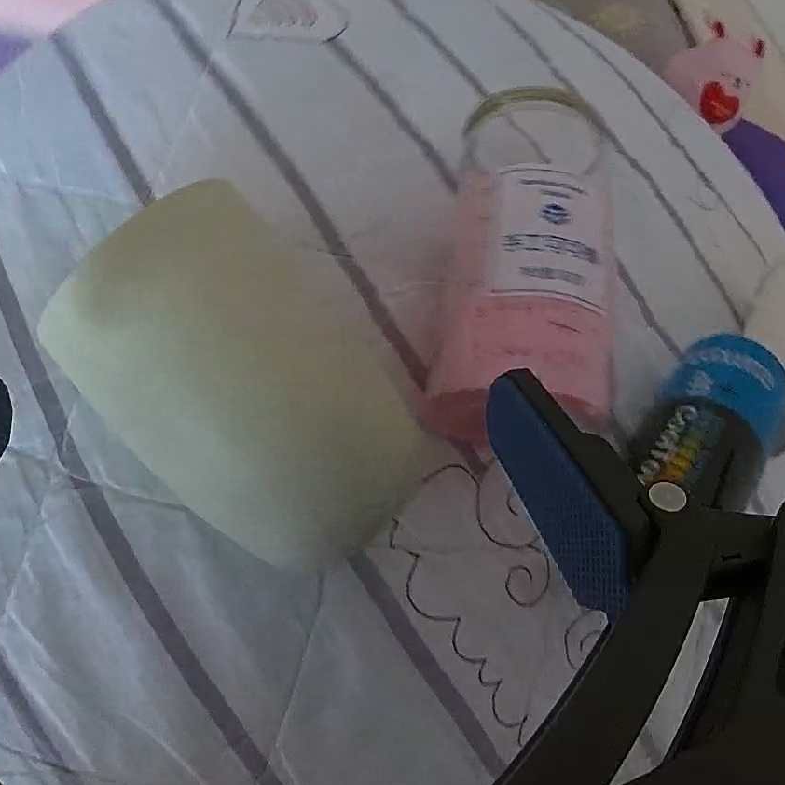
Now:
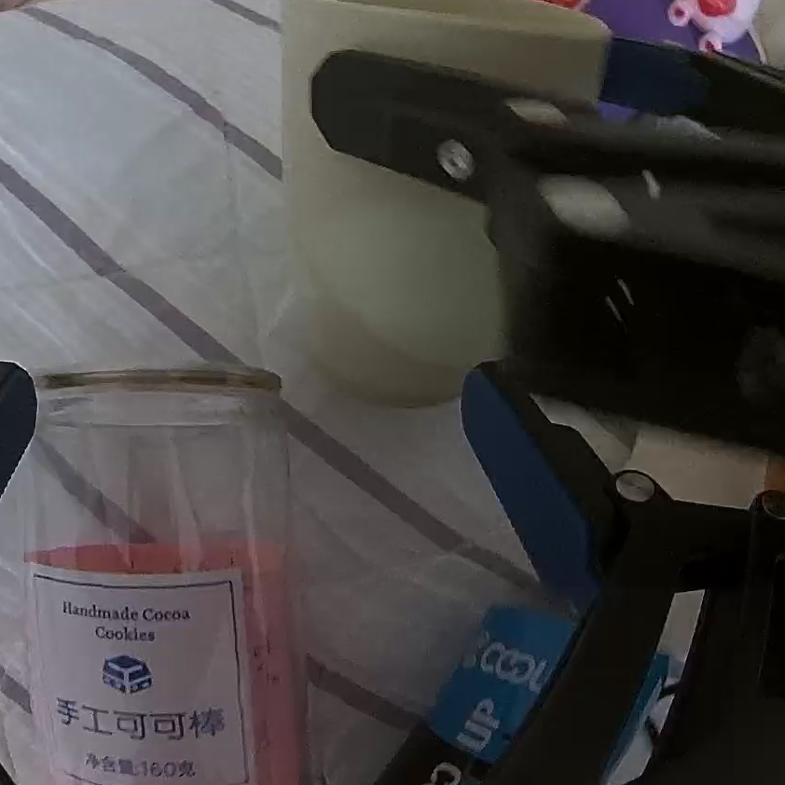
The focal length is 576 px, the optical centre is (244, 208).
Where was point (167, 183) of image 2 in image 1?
[524, 80]
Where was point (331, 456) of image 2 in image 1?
hidden
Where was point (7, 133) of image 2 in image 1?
[431, 18]
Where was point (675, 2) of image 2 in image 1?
out of view
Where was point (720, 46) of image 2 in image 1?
out of view
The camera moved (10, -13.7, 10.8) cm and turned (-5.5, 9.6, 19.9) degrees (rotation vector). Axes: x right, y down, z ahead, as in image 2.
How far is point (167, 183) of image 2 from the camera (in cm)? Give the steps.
Match in image 1: (524, 80)
Lens distortion: too large to triangulate
Depth ≈ 20.3 cm
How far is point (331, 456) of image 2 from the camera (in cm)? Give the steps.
Match in image 1: hidden, so can't triangulate
Depth ≈ 16.3 cm
